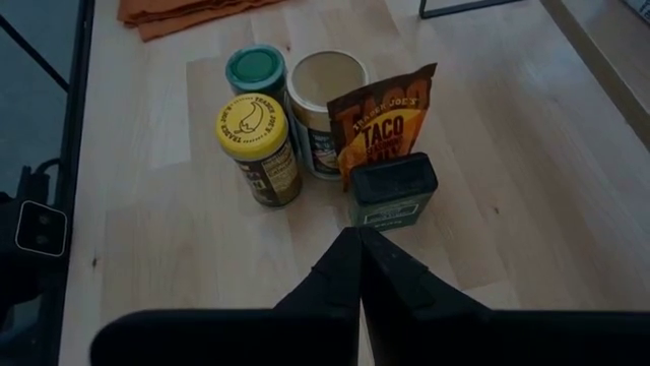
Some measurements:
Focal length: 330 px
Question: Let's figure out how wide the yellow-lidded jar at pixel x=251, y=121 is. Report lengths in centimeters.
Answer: 3.9 cm

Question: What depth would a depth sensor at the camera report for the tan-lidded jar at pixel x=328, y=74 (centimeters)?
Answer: Roughly 23.7 cm from the viewpoint.

